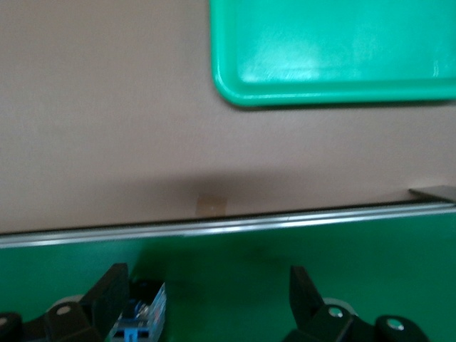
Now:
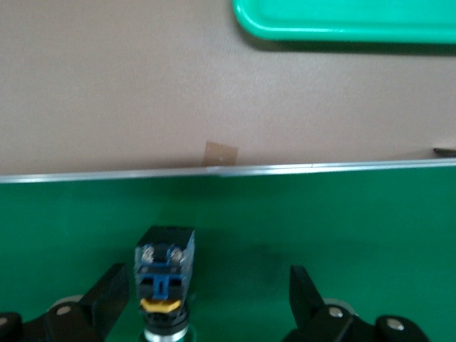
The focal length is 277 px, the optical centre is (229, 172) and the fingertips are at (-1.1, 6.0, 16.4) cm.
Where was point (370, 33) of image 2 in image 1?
[335, 96]
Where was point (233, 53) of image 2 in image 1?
[217, 115]
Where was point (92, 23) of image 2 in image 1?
[94, 97]
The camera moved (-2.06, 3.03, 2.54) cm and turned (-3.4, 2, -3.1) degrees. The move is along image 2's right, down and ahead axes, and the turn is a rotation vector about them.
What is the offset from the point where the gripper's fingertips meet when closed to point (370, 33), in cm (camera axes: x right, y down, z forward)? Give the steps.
Same point in image 1: (335, 96)
Lens distortion: small
Corrected for the turn = (335, 96) rotated by (3.4, -2, 3.1) degrees = (330, 85)
Disparity in y = 85 − 33 = 52 px
Pixels from centre = 85 − 172 = -87 px
Depth = (focal length × move down − pixels from centre × move ahead) / disparity = (277 × 3.03 − (-87) × 2.54) / 52 = (839.31 − (-220.98)) / 52 = 1060.29 / 52 = 20.4 cm
Right of the camera = (x − centre x) × depth / focal length = (370 − 229) × 20.4 / 277 = 10.4 cm
Down from the camera = (y − centre y) × depth / focal length = (33 − 172) × 20.4 / 277 = -10.2 cm
Offset = (right, down, depth) − fingertips = (10.4, -10.2, 20.4) − (-1.1, 6.0, 16.4) = (11.5, -16.2, 4.0) cm
Between the fingers? no
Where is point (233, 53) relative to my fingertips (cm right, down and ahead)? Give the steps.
Same point in image 1: (217, 115)
Lens distortion: small
Corrected for the turn = (217, 115) rotated by (3.4, -2, 3.1) degrees = (211, 97)
Disparity in y = 97 − 53 = 44 px
Pixels from centre = 97 − 172 = -75 px
Depth = (focal length × move down − pixels from centre × move ahead) / disparity = (277 × 3.03 − (-75) × 2.54) / 44 = (839.31 − (-190.5)) / 44 = 1029.81 / 44 = 23.4 cm
Right of the camera = (x − centre x) × depth / focal length = (233 − 229) × 23.4 / 277 = 0.3 cm
Down from the camera = (y − centre y) × depth / focal length = (53 − 172) × 23.4 / 277 = -10.1 cm
Offset = (right, down, depth) − fingertips = (0.3, -10.1, 23.4) − (-1.1, 6.0, 16.4) = (1.4, -16.1, 7.0) cm
Between the fingers? no
